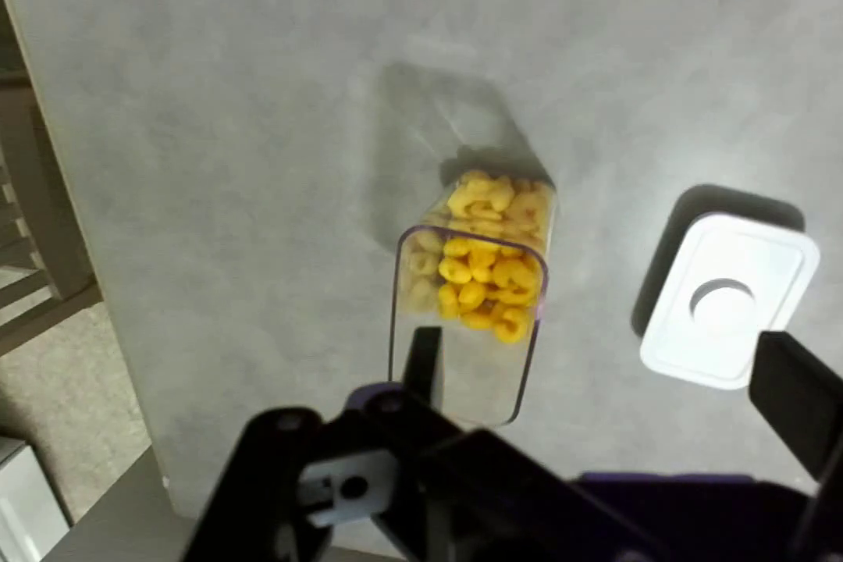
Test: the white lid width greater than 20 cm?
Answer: No
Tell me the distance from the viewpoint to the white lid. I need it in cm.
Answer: About 46.6 cm
